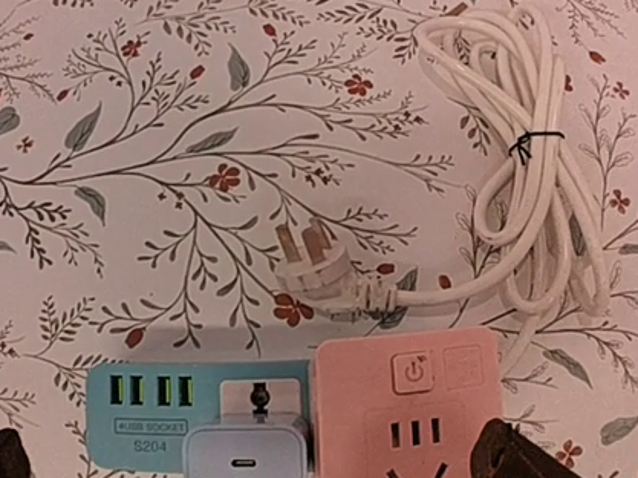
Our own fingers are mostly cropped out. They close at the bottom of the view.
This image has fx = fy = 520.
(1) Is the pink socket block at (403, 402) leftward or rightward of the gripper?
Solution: right
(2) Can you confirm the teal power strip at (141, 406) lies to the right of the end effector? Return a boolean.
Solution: false
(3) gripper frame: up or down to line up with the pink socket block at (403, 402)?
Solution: down
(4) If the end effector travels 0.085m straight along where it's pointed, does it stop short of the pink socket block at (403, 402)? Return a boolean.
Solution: false
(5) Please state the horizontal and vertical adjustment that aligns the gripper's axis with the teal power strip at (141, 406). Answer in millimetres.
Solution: left by 45mm, then down by 84mm
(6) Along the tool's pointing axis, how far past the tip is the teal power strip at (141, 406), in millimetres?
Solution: around 89mm
